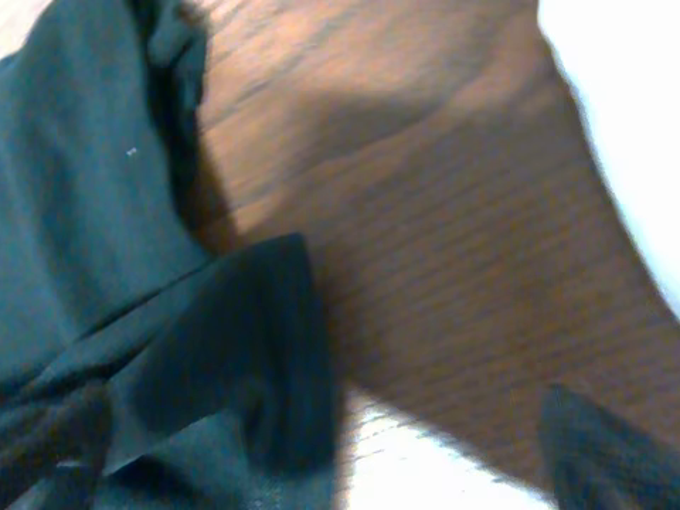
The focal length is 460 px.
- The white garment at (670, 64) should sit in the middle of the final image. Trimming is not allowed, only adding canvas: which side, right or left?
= right
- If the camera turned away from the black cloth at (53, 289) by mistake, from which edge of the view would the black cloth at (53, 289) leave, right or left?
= left
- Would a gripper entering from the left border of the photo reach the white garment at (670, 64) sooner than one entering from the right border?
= no
